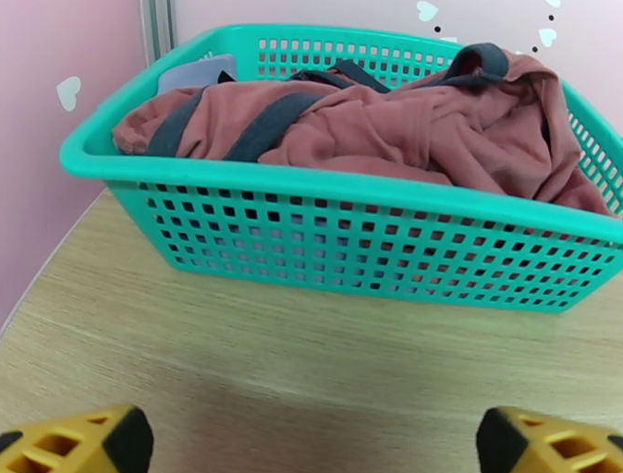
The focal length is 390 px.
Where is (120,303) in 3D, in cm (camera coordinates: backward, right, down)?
(-22.0, -12.0, 4.2)

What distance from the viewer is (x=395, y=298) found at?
0.231m

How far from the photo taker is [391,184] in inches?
5.38

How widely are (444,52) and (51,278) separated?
0.378 m

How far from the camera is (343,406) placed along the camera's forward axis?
180 millimetres

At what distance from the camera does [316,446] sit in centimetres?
16.4

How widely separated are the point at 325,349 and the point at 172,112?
15.0cm

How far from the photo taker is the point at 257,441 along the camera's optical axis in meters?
0.166

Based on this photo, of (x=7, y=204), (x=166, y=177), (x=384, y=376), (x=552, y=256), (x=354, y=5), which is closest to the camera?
(x=166, y=177)

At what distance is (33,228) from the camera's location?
283mm

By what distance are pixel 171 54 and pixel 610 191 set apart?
0.348 meters

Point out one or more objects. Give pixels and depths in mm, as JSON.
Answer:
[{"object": "grey-lavender shirt", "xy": [196, 73], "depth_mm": 244}, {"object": "basket", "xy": [352, 186], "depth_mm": 136}]

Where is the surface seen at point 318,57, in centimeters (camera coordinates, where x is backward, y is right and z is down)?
(-33.7, 0.7, -16.8)

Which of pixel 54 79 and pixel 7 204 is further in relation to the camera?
pixel 54 79

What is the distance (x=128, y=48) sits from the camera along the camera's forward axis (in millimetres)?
364

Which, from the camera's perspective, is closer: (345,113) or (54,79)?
(345,113)

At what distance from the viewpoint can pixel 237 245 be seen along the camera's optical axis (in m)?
0.197

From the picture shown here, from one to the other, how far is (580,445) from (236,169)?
0.462 ft
